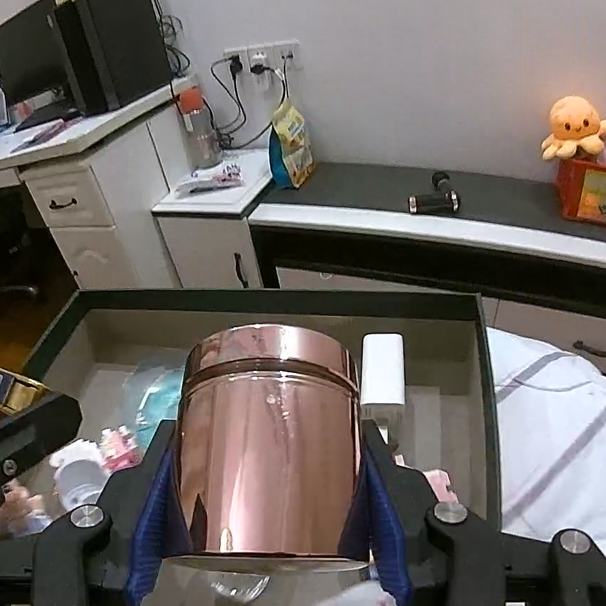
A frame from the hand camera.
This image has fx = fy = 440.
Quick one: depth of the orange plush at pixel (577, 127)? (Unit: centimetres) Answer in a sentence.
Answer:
The z-distance from the camera to the orange plush at pixel (577, 127) is 75.4cm.
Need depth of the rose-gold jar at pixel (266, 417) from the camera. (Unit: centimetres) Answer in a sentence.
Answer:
In this image, the depth of the rose-gold jar at pixel (266, 417) is roughly 9.2cm.
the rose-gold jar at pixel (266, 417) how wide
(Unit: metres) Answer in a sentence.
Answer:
The width across the rose-gold jar at pixel (266, 417) works out to 0.041m.
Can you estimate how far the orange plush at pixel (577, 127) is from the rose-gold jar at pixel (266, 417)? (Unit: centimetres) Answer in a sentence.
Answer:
The orange plush at pixel (577, 127) lies at a distance from the rose-gold jar at pixel (266, 417) of about 108.7cm.
